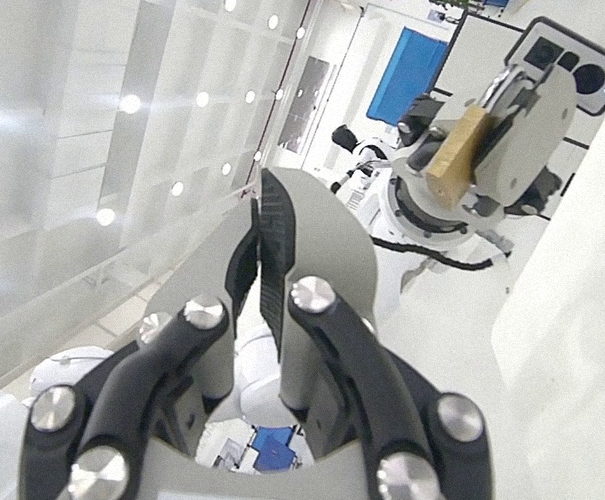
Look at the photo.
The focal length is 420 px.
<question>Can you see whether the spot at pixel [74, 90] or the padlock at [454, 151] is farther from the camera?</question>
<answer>the spot at pixel [74, 90]</answer>
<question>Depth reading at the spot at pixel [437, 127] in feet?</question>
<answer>~0.7 feet</answer>
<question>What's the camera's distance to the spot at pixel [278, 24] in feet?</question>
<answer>~19.1 feet</answer>
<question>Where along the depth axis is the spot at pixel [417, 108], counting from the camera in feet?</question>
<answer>~0.8 feet</answer>
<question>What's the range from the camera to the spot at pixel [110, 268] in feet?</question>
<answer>~15.4 feet</answer>
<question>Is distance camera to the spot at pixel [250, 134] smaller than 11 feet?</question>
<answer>no</answer>
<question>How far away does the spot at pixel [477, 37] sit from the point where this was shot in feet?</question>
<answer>~5.9 feet</answer>
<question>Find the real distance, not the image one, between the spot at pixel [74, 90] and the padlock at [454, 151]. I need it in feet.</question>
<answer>~12.6 feet</answer>
